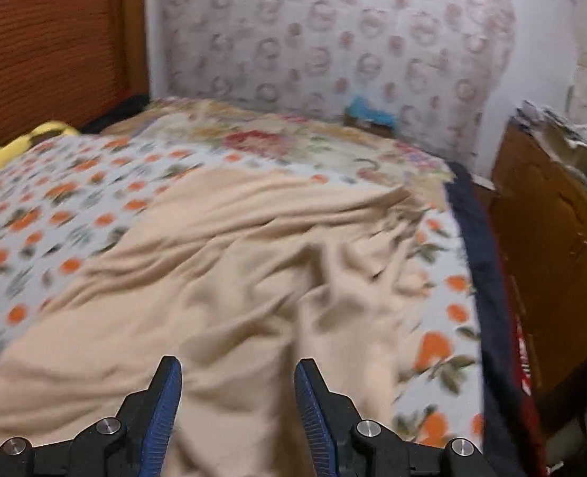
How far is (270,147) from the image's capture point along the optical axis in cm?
114.8

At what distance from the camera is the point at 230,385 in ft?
0.53

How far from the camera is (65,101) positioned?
0.92 meters

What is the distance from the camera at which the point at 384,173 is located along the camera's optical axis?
43.74 inches

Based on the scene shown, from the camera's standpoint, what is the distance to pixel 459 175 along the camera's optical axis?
1.26 m

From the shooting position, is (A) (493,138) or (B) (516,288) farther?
(A) (493,138)

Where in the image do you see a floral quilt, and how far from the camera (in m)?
(298, 142), 1.218 m

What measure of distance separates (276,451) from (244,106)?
2.24m

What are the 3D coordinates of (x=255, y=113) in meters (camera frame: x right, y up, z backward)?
(-0.154, 0.580, -1.427)

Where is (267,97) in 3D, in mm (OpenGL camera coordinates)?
(-144, 949, -2043)

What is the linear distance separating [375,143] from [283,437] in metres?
1.33

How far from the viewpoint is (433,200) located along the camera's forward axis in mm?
1017

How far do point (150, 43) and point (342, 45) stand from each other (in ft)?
4.32

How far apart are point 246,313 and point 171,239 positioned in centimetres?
9.1

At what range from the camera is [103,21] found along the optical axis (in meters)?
0.95

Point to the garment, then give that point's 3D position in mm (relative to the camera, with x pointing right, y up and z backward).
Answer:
(245, 291), at (-31, -35, -212)

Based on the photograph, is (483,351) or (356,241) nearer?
(356,241)

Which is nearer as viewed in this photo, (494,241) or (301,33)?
(494,241)

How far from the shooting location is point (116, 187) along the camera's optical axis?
0.33m
